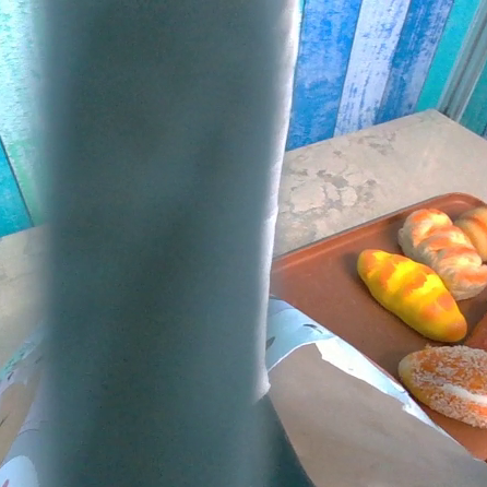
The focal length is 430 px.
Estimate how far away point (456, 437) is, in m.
0.356
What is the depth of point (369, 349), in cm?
41.1
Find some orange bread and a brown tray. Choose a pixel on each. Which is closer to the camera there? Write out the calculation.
Orange bread: at (468, 384), depth ≈ 33.9 cm
Brown tray: at (316, 277), depth ≈ 47.1 cm
Compare the depths: 33.9 < 47.1
Closer to the camera: orange bread
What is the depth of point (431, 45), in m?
0.679
